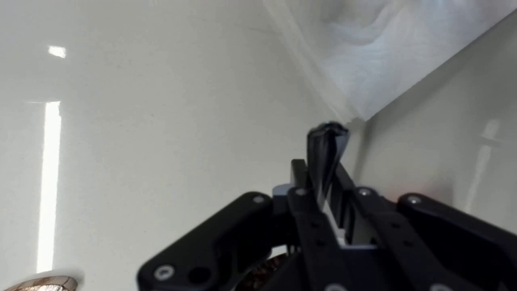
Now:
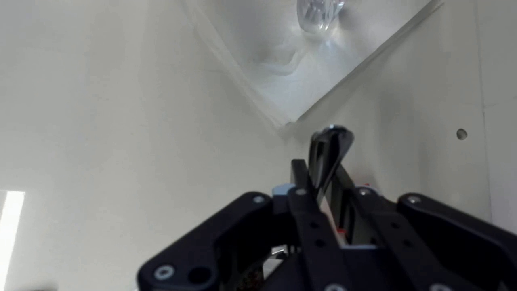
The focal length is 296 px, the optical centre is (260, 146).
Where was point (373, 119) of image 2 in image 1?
[472, 115]
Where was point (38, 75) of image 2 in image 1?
[26, 28]
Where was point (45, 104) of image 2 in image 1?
[41, 70]
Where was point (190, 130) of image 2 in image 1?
[226, 116]
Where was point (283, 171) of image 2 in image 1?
hidden
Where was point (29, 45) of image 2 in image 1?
out of view
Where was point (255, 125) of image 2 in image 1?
[310, 113]
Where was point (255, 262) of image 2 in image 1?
on the gripper
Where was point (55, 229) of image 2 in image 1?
[74, 220]
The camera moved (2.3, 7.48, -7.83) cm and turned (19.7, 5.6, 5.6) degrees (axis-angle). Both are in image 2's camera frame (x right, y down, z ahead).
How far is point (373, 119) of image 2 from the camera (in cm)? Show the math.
Same point in image 1: (472, 115)
Lens distortion: small
With the camera's turn undone = (472, 115) rotated by (-19.7, -5.6, -5.6) degrees = (434, 198)
Parallax in y = 198 - 119 = 79 px
Pixels from centre = 198 - 146 = 52 px
Depth = (focal length × move down - pixels from centre × move ahead) / parallax = (296 × 7.48 - 52 × (-7.83)) / 79 = (2214.08 - (-407.16)) / 79 = 2621.24 / 79 = 33.2 cm
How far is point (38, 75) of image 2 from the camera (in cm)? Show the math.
Same point in image 1: (26, 28)
Lens distortion: small
With the camera's turn undone = (26, 28) rotated by (-19.7, -5.6, -5.6) degrees = (-14, 155)
Parallax in y = 155 - 75 = 80 px
Pixels from centre = 155 - 146 = 9 px
Depth = (focal length × move down - pixels from centre × move ahead) / parallax = (296 × 7.48 - 9 × (-7.83)) / 80 = (2214.08 - (-70.47)) / 80 = 2284.55 / 80 = 28.6 cm
